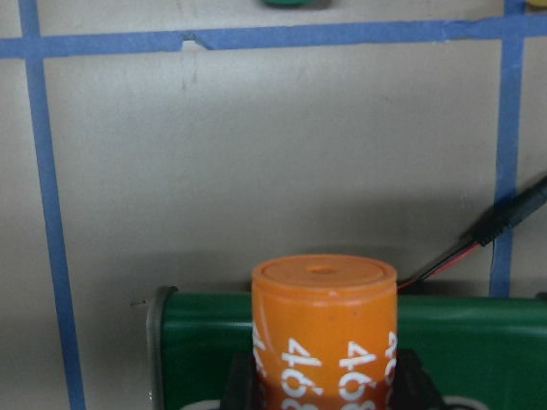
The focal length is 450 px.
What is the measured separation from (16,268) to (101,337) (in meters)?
0.062

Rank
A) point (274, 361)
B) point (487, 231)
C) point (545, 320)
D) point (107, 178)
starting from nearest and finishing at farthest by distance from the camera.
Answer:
point (274, 361) < point (545, 320) < point (487, 231) < point (107, 178)

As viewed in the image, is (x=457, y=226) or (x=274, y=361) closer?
(x=274, y=361)

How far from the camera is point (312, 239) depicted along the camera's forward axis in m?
0.238

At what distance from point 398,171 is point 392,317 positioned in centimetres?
10.9

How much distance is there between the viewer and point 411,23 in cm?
21.5

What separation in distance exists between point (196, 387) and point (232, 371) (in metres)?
0.047

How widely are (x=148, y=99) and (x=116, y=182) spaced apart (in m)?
0.048

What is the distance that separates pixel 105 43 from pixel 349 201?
0.149 m

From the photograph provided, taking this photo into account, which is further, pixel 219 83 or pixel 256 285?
pixel 219 83

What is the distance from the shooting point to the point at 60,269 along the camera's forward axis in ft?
0.844

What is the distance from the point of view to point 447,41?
0.705 ft

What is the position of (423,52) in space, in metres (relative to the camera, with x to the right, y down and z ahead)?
(0.073, -0.074, 0.217)

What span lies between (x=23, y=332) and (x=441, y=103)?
0.266 meters

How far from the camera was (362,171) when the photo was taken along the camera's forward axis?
0.229 meters

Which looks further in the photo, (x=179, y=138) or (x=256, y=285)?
(x=179, y=138)

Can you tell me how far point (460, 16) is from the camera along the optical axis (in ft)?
0.697

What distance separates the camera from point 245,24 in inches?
8.82

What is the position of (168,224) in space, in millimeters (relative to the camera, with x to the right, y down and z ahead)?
(-57, 11, 246)

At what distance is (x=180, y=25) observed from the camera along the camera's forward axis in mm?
228

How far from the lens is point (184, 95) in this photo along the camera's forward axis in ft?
0.765

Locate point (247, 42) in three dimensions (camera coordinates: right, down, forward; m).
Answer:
(-0.013, -0.081, 0.225)

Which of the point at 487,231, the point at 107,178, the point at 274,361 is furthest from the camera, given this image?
the point at 107,178
